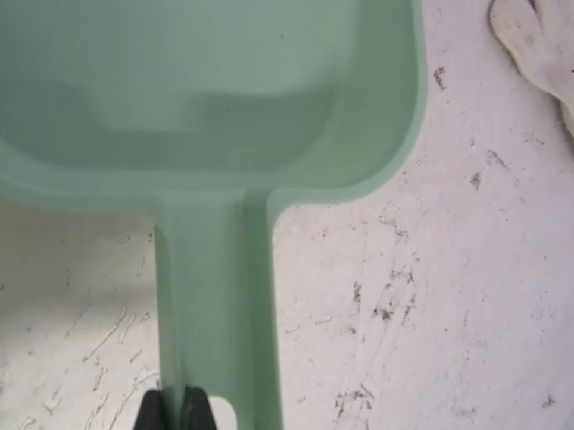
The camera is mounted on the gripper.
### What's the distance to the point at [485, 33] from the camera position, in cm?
Its depth is about 24 centimeters.

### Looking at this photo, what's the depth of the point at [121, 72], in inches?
Looks like 4 inches.

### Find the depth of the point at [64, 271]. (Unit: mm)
Estimated at 113 millimeters.

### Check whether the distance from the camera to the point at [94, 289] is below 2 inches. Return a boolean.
false

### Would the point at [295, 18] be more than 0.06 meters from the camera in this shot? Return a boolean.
true

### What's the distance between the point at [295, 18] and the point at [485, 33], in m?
They're about 0.14 meters apart.

